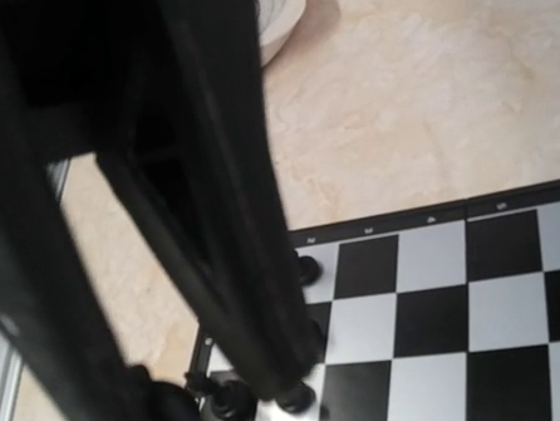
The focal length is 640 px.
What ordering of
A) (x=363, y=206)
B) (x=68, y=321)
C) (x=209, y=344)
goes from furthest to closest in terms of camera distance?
(x=363, y=206)
(x=209, y=344)
(x=68, y=321)

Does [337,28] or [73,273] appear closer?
[73,273]

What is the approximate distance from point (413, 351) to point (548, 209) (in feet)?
0.277

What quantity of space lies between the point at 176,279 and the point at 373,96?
29.3cm

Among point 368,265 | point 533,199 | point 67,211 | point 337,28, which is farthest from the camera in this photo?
point 67,211

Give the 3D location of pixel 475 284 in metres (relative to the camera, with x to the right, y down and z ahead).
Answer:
(0.083, 0.032, 0.265)

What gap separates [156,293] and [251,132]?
309mm

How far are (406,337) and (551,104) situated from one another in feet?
0.480

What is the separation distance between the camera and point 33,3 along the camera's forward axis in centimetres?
10.2

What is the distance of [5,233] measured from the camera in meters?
0.072

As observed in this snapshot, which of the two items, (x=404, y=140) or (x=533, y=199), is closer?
(x=533, y=199)

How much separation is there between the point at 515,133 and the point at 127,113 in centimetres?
24.9

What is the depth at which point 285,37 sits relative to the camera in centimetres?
44.5

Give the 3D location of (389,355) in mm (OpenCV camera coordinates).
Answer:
(47, 61, 267)

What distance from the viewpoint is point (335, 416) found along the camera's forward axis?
263mm

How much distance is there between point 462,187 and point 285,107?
0.152m

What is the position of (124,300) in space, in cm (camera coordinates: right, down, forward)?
(-9.8, 5.8, 39.8)

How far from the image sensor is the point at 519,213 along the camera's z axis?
274mm

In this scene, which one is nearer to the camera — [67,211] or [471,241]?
[471,241]

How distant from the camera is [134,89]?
11.5 cm

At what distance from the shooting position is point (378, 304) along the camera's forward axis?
0.933ft

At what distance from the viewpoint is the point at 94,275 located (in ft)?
1.406

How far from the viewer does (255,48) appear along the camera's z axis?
97mm
